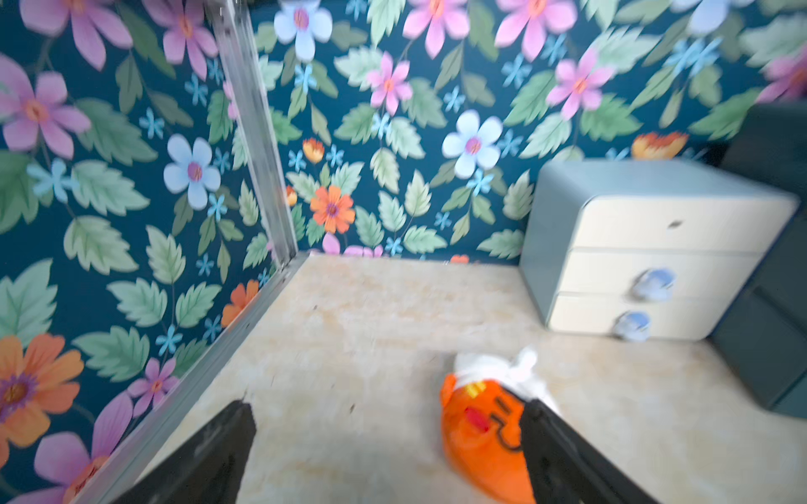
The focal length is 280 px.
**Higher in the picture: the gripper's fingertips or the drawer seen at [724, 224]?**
The drawer seen at [724, 224].

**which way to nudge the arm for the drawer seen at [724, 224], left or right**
Right.

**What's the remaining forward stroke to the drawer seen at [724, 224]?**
7.1 inches.

